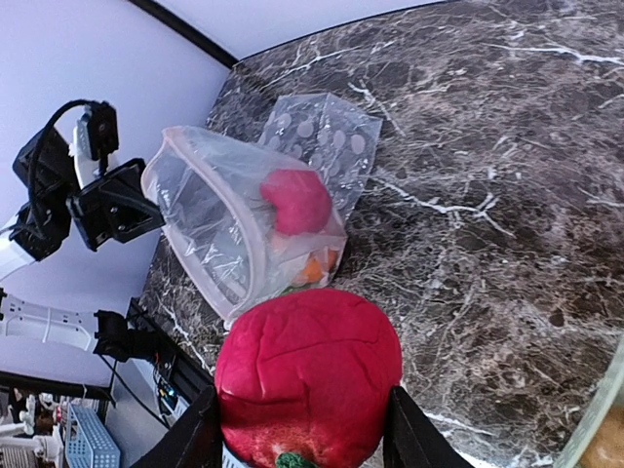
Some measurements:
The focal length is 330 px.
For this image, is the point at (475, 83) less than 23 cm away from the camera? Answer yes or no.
no
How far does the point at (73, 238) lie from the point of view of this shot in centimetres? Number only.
67.0
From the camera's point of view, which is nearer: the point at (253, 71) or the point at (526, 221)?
point at (526, 221)
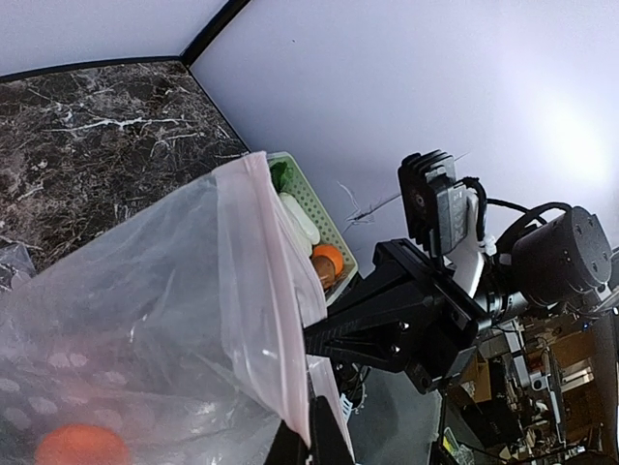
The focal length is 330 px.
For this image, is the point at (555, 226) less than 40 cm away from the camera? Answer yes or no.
yes
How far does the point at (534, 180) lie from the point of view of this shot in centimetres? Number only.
60.7
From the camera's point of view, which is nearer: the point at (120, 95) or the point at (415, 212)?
point at (415, 212)
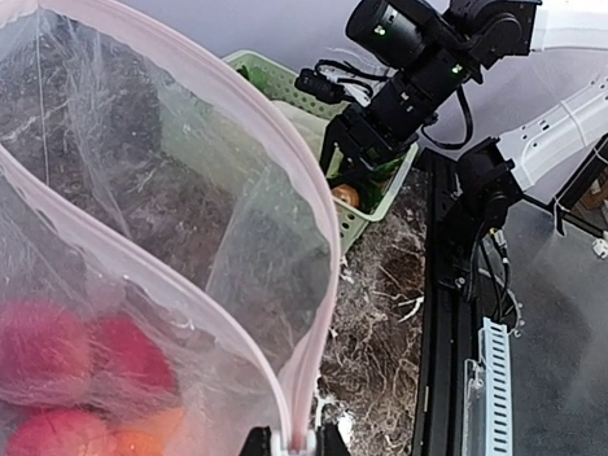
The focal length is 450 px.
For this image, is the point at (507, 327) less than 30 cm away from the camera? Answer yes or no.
no
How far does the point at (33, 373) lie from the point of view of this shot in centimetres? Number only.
21.2
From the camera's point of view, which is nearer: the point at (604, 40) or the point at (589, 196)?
point at (604, 40)
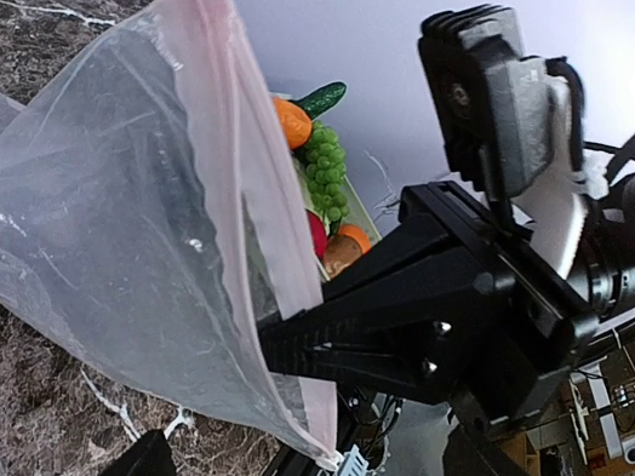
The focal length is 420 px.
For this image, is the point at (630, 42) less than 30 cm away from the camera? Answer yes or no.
no
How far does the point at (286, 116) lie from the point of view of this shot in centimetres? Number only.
50.8
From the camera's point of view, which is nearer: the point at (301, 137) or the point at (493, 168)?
point at (493, 168)
